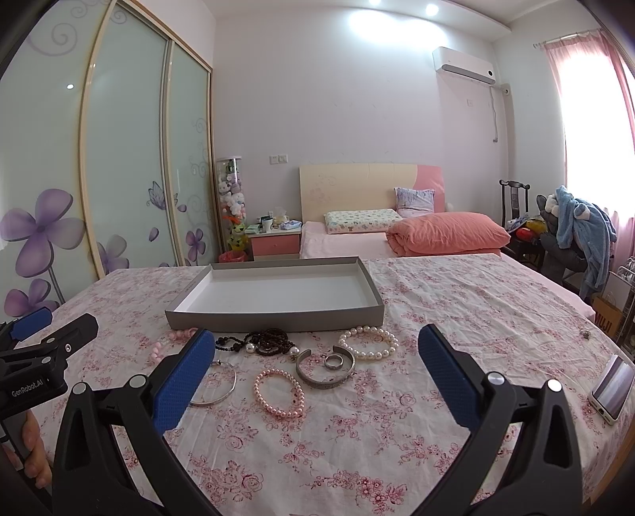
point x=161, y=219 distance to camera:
140.1 cm.
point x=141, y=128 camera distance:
107.1 cm.
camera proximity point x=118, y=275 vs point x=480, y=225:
Point x=118, y=275.
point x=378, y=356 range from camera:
26.2 cm.
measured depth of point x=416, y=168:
220.9 cm.
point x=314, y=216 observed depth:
232.3 cm.
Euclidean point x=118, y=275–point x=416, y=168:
248.7 cm.
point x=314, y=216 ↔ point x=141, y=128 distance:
169.9 cm.
